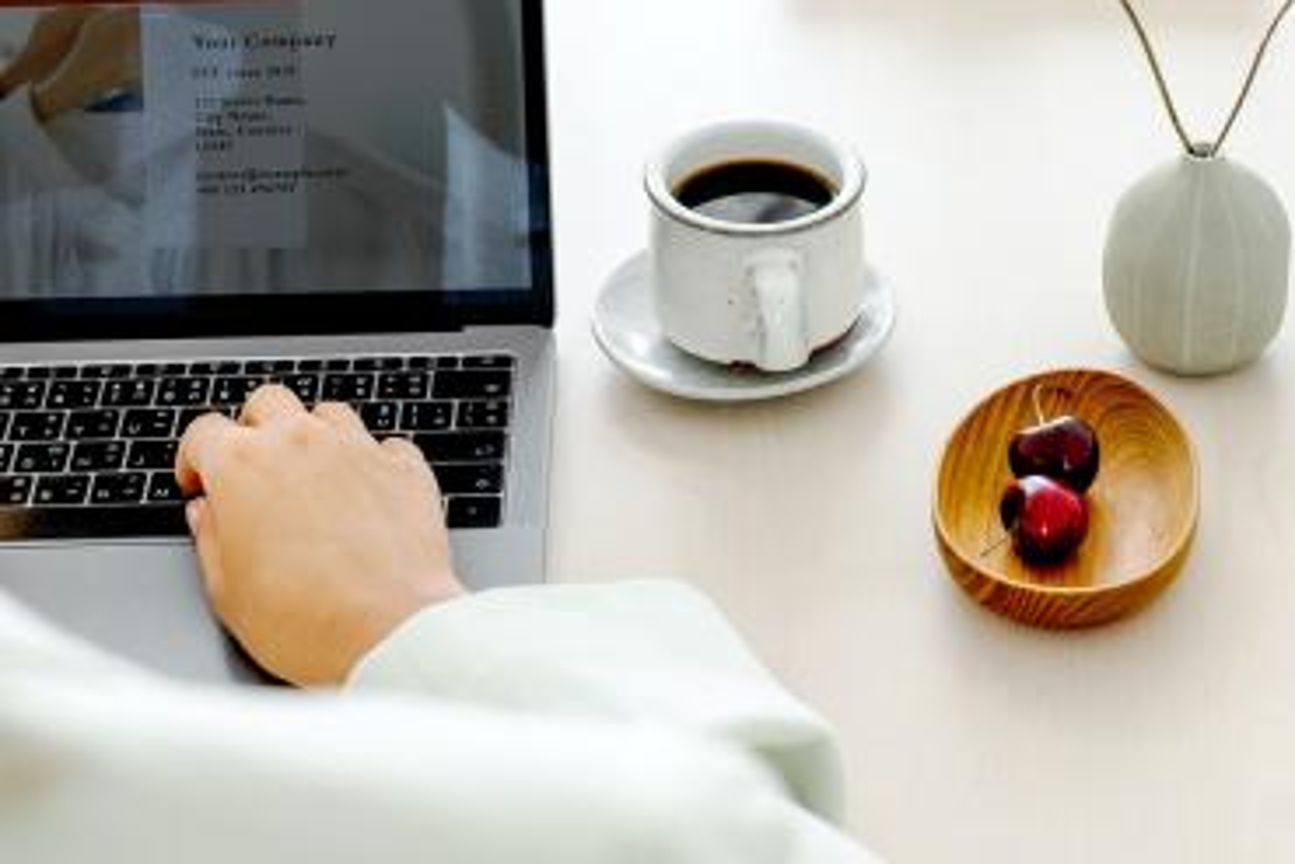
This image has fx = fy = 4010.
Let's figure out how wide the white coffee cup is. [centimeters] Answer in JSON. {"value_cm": 9}
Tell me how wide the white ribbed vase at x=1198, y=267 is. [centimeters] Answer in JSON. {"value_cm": 7}
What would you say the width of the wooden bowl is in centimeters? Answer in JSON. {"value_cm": 11}
